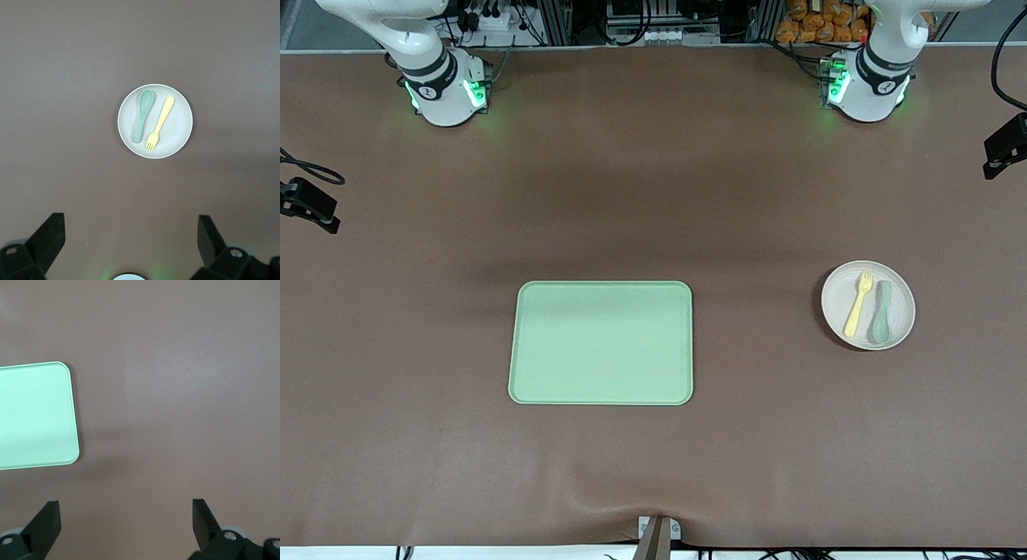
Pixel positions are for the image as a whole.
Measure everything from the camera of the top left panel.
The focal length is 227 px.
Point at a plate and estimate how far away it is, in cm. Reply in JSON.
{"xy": [182, 125], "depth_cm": 62.0}
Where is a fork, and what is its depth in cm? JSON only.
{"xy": [159, 123], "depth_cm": 61.8}
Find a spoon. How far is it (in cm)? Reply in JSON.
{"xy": [143, 113], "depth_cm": 61.4}
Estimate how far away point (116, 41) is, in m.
0.591
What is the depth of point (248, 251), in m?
0.685
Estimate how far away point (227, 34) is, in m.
0.582
